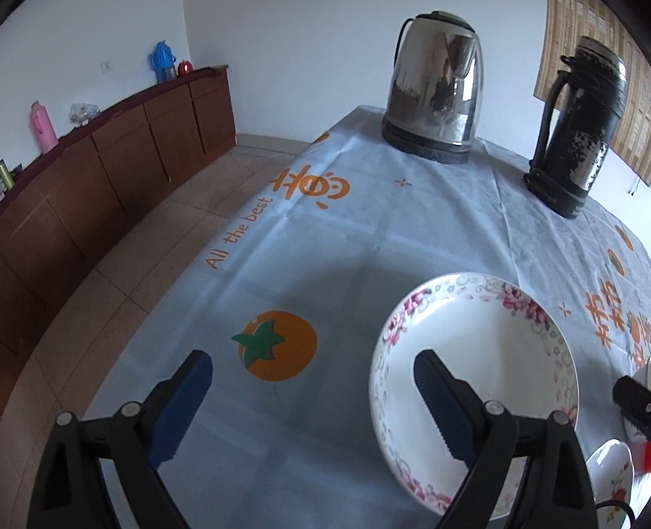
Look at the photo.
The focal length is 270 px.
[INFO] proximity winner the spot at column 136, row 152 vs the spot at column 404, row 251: The spot at column 404, row 251
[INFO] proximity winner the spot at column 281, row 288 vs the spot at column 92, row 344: The spot at column 281, row 288
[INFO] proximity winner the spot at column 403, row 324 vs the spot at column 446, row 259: The spot at column 403, row 324
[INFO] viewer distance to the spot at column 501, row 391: 6.0 inches
